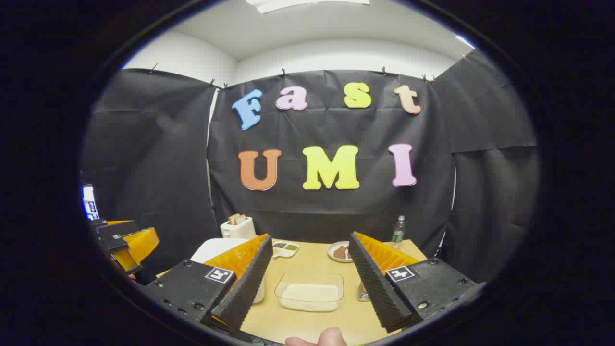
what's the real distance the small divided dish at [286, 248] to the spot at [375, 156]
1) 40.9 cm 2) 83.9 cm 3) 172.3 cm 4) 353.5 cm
2
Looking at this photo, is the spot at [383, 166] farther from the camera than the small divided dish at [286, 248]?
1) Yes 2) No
1
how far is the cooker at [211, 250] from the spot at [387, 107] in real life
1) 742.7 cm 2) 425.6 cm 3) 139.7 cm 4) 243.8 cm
3
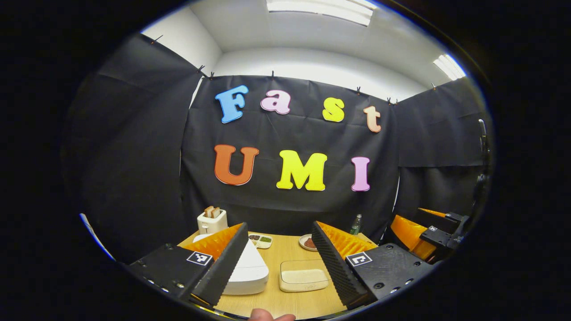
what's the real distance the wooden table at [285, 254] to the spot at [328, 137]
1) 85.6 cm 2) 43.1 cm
1
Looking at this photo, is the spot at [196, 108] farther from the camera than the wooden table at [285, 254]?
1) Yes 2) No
1
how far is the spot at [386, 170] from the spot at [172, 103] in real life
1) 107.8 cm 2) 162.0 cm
2
